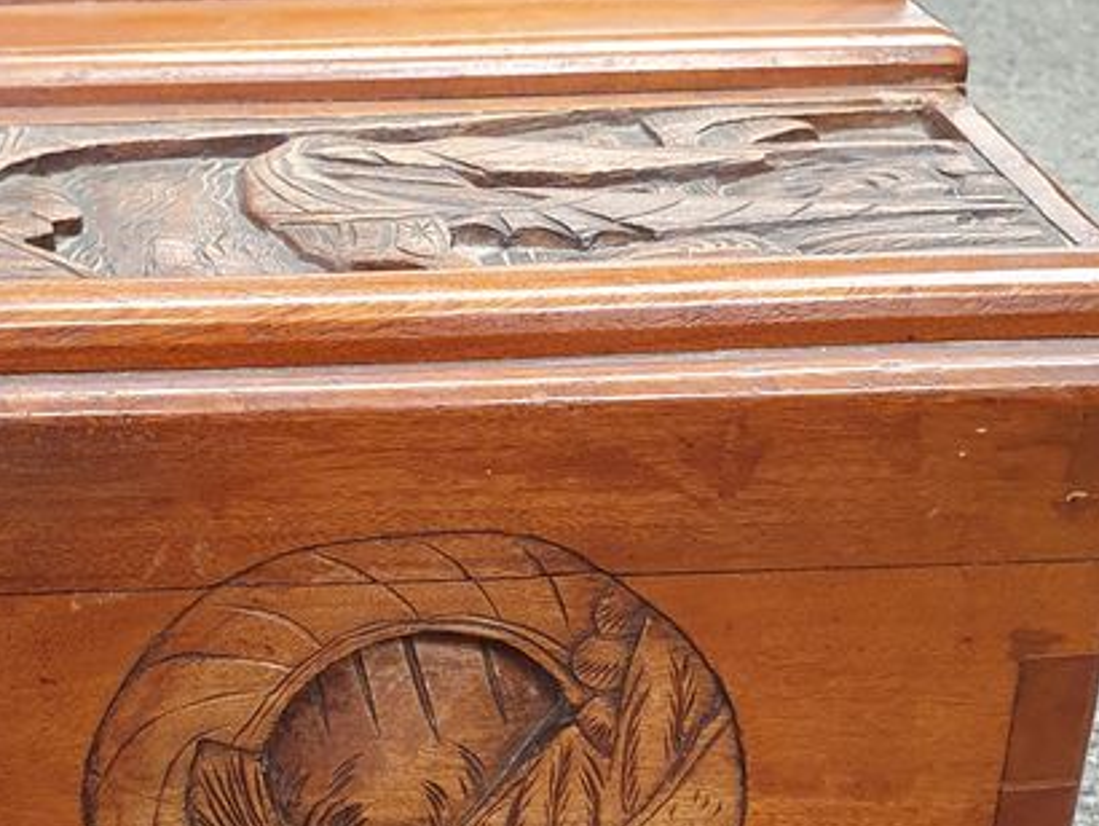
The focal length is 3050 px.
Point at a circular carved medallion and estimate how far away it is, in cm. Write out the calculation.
Pixel: (414, 797)
Opposite edges: (92, 819), (741, 771)
Span in pixels = sqrt((741 - 92)^2 + (819 - 771)^2) = 651 px
Real span ≈ 13.5 cm
Depth = focal length * real span / span in pixels = 3050 * 13.5 / 651 = 63.2 cm
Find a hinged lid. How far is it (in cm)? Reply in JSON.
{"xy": [384, 245], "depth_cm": 62.4}
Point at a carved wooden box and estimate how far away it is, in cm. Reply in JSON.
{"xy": [392, 650], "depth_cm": 62.0}
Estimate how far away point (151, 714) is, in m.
0.620
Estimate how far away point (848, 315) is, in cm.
59.4
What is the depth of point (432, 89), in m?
0.736
